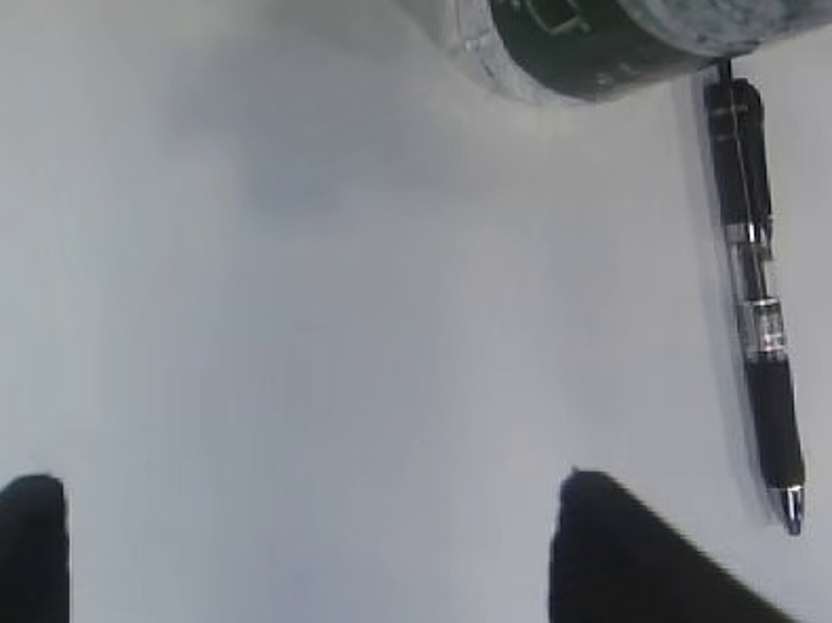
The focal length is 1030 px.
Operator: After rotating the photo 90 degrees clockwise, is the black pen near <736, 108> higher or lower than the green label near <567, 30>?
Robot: Lower.
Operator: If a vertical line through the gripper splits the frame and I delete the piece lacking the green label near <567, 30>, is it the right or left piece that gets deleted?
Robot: Left.
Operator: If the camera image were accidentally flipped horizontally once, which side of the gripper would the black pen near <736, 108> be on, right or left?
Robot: Left.
